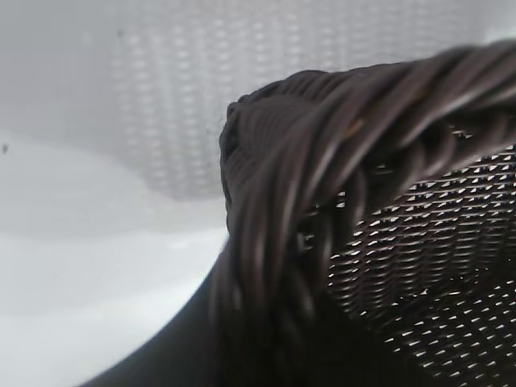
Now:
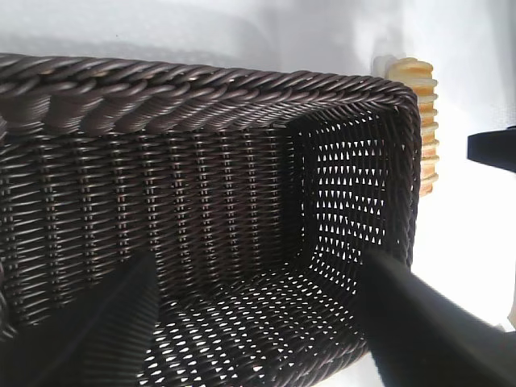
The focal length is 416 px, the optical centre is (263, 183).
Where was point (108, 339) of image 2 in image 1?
on the gripper
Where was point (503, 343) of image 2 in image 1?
on the gripper
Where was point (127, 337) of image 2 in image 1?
on the gripper
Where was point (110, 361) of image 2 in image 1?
on the gripper
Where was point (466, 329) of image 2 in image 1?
on the gripper
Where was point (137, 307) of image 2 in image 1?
on the gripper
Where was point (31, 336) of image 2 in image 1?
on the gripper
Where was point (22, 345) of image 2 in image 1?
on the gripper
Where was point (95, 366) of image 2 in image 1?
on the gripper
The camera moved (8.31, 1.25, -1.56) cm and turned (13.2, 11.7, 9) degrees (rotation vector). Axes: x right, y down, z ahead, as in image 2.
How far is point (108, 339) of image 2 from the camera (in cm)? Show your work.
Same point in image 1: it moves with the camera, so can't triangulate
Depth ≈ 8.1 cm
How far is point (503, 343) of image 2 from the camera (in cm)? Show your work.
Same point in image 1: it moves with the camera, so can't triangulate
Depth ≈ 7.6 cm
